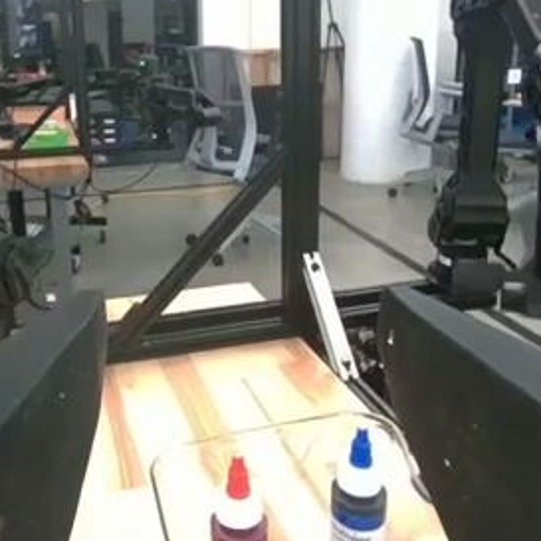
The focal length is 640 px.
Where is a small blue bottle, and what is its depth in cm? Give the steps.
Location: (357, 498)
Opposite edges: (331, 489), (385, 489)
Size in pixels = 385 - 331 = 54 px
Actual size ≈ 3.3 cm
Depth = focal length × actual size / size in pixels = 640 × 3.3 / 54 = 39.1 cm
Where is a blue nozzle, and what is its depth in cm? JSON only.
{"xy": [361, 450], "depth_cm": 40.6}
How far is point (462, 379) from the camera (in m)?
0.079
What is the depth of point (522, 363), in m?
0.075
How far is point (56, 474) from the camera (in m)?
0.078
